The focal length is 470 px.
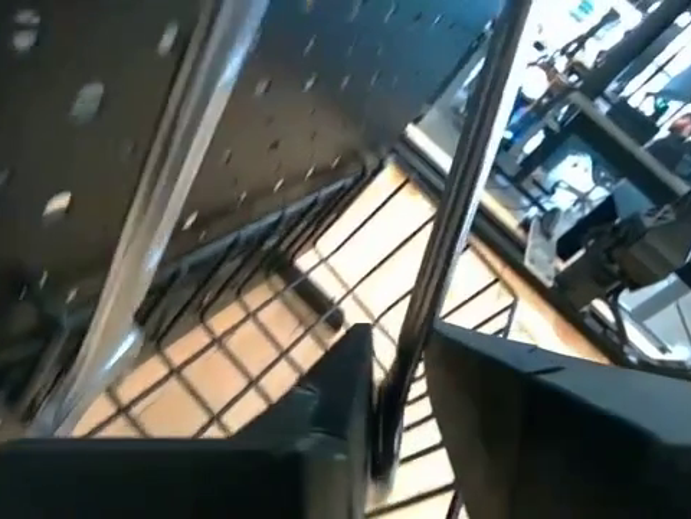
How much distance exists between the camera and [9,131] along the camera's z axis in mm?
77

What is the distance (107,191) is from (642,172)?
3.742ft

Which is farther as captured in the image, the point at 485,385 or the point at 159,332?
the point at 159,332

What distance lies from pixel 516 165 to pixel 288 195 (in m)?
3.595

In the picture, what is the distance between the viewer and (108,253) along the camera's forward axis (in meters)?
0.128

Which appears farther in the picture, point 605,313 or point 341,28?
point 605,313

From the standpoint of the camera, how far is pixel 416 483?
1.022 feet

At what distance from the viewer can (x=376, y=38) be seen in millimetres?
161

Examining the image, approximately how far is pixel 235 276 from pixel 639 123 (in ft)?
3.633

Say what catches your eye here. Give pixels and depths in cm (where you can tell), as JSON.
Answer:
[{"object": "peg board", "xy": [326, 101], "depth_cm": 16.8}, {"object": "slim wrench", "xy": [446, 216]}]

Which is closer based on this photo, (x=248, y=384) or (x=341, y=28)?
(x=341, y=28)

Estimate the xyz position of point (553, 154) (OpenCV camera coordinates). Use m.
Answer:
(1.537, -0.770, 3.399)

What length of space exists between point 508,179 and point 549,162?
0.310 m

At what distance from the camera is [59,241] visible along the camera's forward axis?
108 millimetres

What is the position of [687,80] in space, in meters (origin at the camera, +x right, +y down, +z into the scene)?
(0.735, -0.385, 0.977)

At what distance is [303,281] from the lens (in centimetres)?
36.1

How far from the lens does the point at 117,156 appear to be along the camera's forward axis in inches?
3.99

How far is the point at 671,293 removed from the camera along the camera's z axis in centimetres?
316.3
